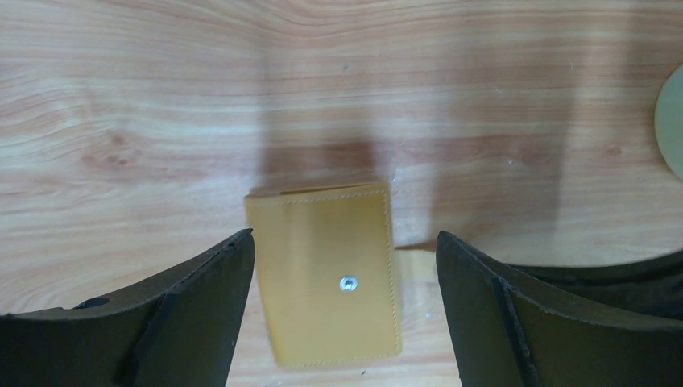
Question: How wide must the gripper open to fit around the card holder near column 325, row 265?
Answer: 7.5cm.

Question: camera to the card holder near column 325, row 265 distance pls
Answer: 18.6cm.

